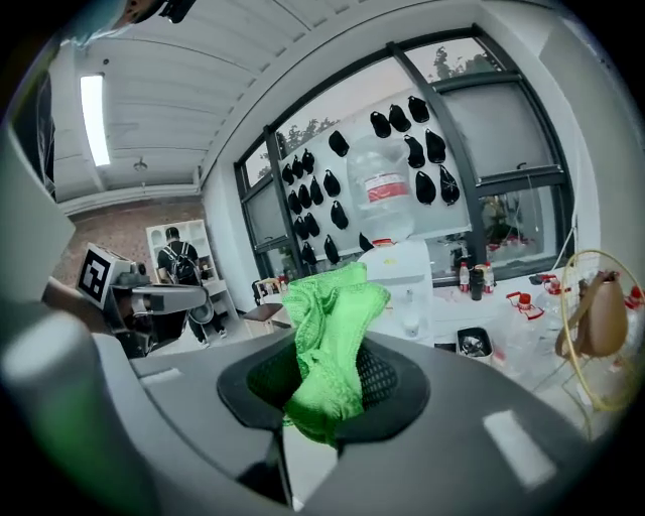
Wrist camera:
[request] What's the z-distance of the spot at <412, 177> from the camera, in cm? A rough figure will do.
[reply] About 99 cm.
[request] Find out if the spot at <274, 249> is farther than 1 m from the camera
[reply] Yep.
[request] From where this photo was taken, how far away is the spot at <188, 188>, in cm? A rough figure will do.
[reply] About 206 cm.
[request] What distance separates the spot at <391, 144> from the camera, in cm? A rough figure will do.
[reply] About 52 cm.
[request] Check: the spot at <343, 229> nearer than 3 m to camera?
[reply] Yep.
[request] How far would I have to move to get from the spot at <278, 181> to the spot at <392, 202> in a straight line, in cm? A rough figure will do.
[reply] About 147 cm.
